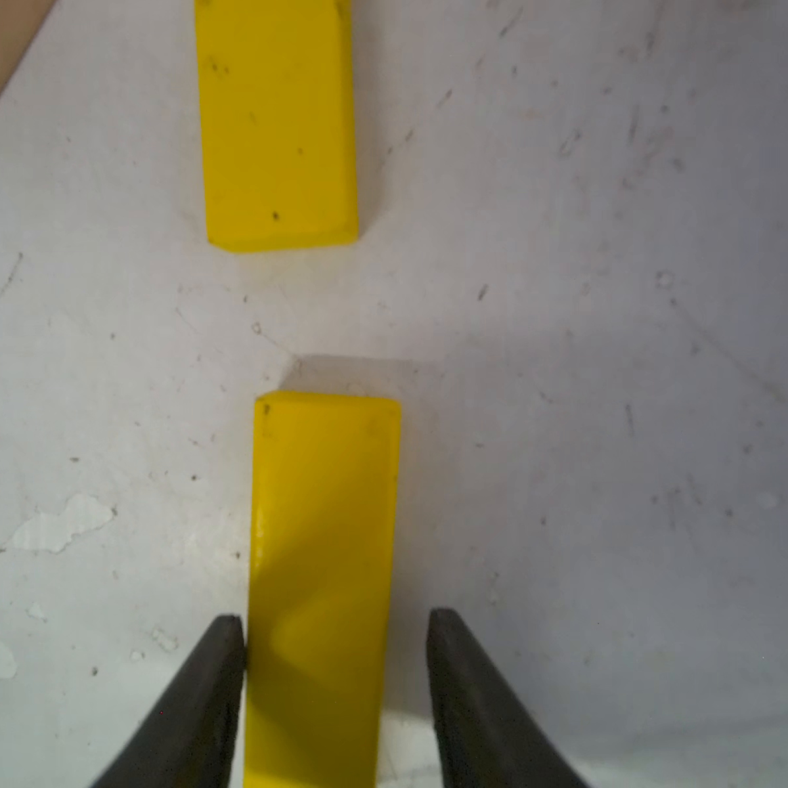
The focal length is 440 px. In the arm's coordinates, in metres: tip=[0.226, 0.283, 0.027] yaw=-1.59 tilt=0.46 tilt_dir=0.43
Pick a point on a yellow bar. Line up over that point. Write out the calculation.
Yellow bar: pixel (328, 441)
Going straight down, the gripper lands at: (334, 639)
Gap right in the picture ≈ 0.000 m
Gap up in the picture ≈ 0.041 m
Picture right, in the arm's axes = (cos(yaw), sin(yaw)) = (cos(-1.59), sin(-1.59)) = (-0.019, -1.000)
Picture up, in the arm's axes = (-sin(yaw), cos(yaw)) = (1.000, -0.019)
Move = gap right × picture right + gap up × picture up = 0.000 × (-0.019, -1.000) + 0.041 × (1.000, -0.019) = (0.041, -0.001) m
New position = tip + move = (0.226, 0.283) + (0.041, -0.001) = (0.267, 0.282) m
Length of the move = √(0.041² + (-0.001)²) = 0.041 m
Lined up to begin with (within 0.02 m)? 0.041 ≥ 0.02, so no
